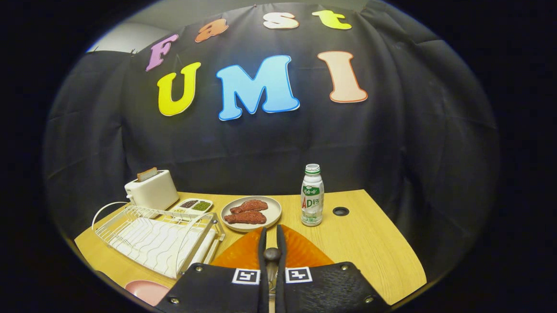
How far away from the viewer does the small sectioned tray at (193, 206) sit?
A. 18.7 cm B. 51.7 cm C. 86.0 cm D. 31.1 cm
B
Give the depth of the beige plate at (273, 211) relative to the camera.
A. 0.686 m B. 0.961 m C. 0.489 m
C
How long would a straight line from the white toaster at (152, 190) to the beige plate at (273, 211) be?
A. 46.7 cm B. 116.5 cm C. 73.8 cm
A
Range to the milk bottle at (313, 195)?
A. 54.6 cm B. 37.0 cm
B
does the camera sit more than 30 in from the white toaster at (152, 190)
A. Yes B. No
B
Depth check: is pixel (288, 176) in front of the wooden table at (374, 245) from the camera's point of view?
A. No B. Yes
A
